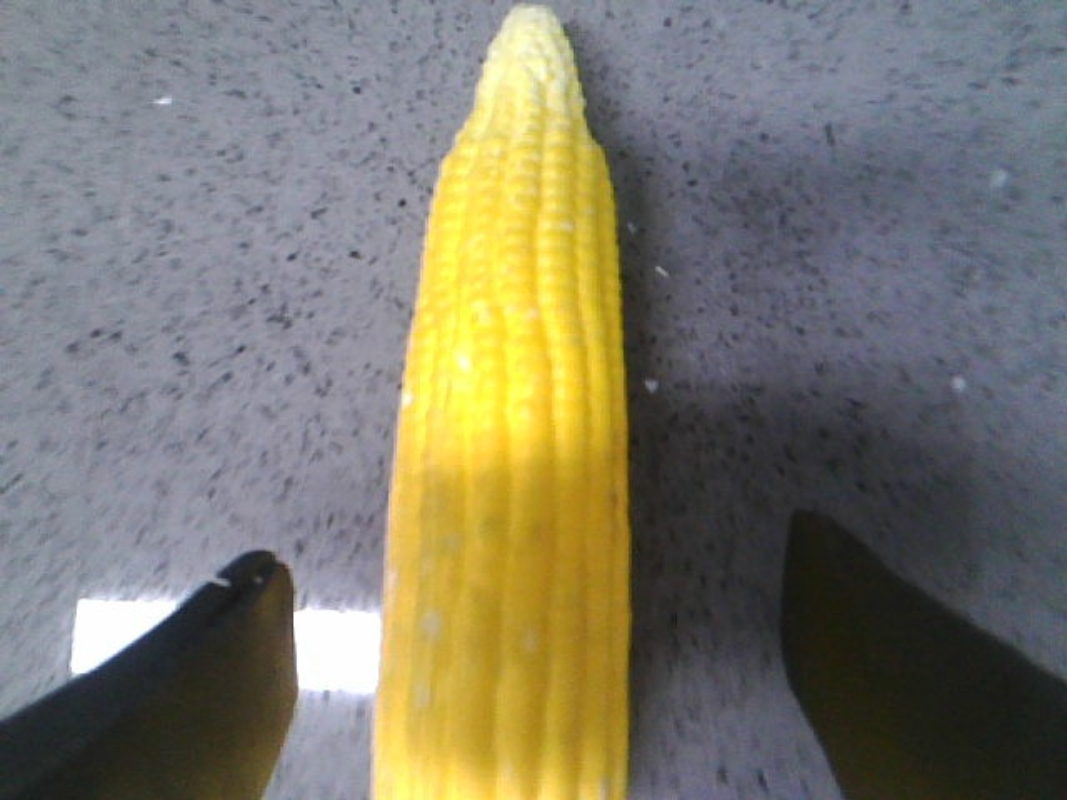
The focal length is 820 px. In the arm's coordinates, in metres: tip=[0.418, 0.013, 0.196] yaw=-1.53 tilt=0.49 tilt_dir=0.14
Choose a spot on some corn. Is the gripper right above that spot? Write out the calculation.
Corn: pixel (505, 637)
Going straight down, the gripper lands at: (558, 578)
Error right in the picture ≈ -0.010 m
Error up in the picture ≈ -0.011 m
Picture right, in the arm's axes = (cos(yaw), sin(yaw)) = (cos(-1.53), sin(-1.53)) = (0.041, -0.999)
Picture up, in the arm's axes = (-sin(yaw), cos(yaw)) = (0.999, 0.041)
Move = error right · picture right + error up · picture up = -0.010 · (0.041, -0.999) + (-0.011) · (0.999, 0.041) = (-0.011, 0.010) m
Goal = tip + move = (0.418, 0.013) + (-0.011, 0.010) = (0.407, 0.023) m
Length of the move = √((-0.011)² + 0.010²) = 0.015 m
Lined up (within 0.02 m)? 0.015 < 0.02, so yes
